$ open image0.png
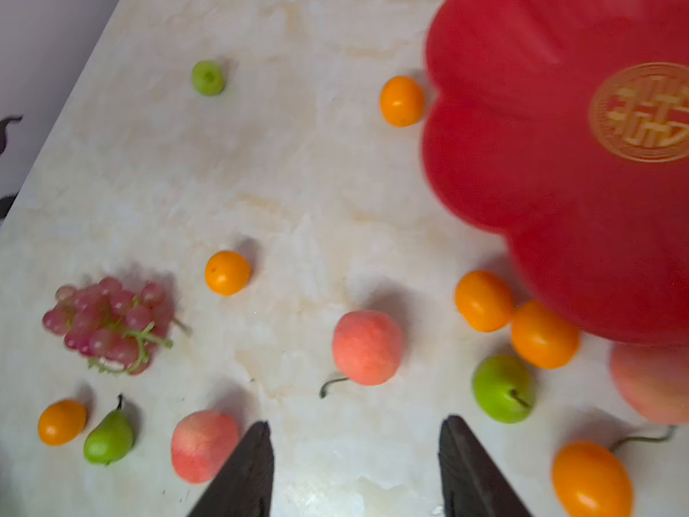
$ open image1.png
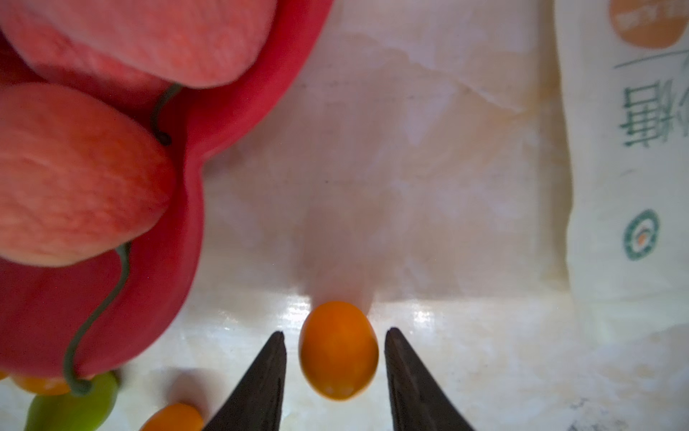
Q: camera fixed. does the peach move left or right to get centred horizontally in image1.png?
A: Right.
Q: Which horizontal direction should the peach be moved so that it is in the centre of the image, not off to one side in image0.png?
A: Right.
